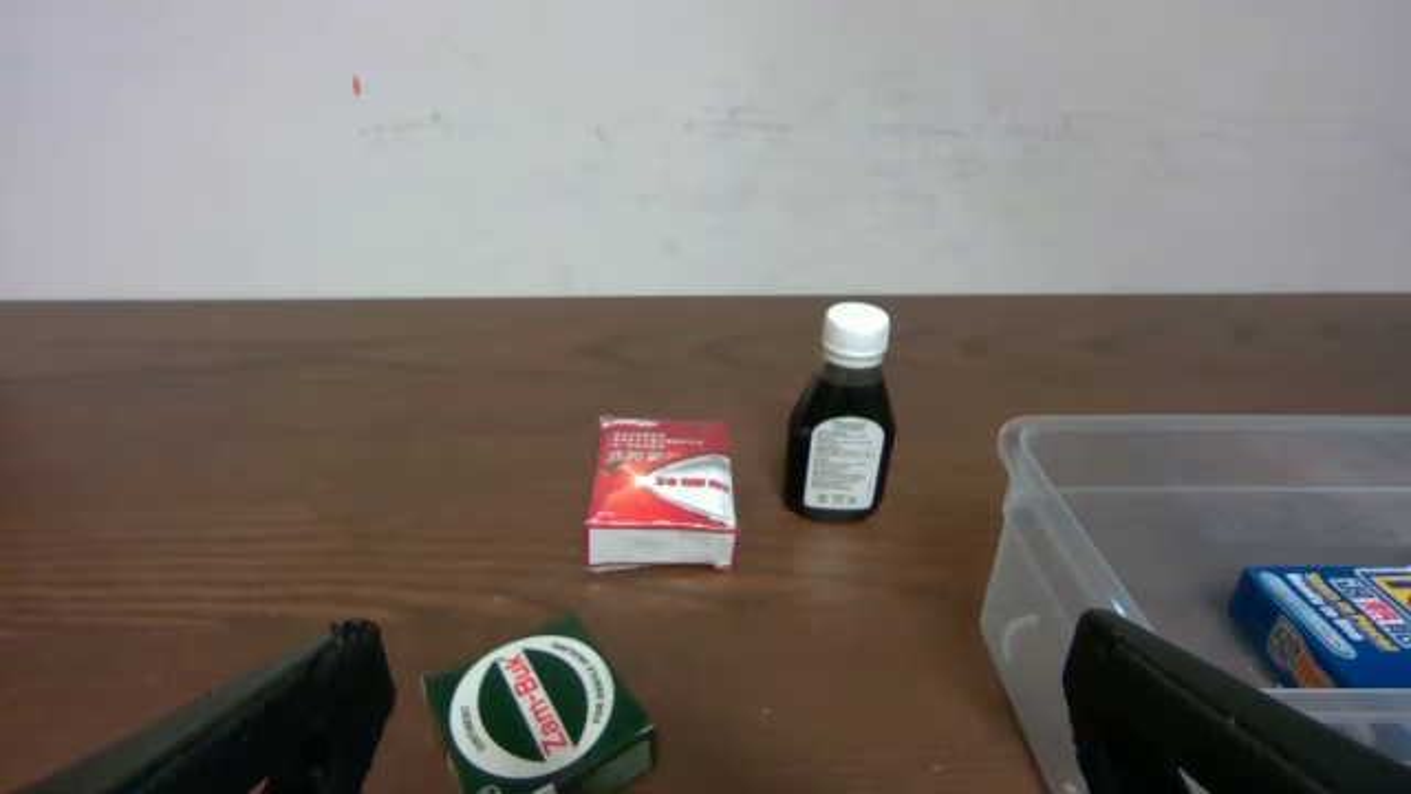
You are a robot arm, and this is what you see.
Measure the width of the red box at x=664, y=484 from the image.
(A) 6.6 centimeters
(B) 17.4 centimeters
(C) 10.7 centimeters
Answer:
A
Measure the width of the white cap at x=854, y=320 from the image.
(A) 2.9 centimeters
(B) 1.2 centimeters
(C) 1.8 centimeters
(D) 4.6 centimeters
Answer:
A
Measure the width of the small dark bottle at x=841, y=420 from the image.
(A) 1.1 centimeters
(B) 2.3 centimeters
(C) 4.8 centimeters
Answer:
C
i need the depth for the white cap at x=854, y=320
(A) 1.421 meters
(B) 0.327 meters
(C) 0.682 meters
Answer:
B
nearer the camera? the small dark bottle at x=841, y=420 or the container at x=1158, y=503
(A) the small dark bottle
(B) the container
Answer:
B
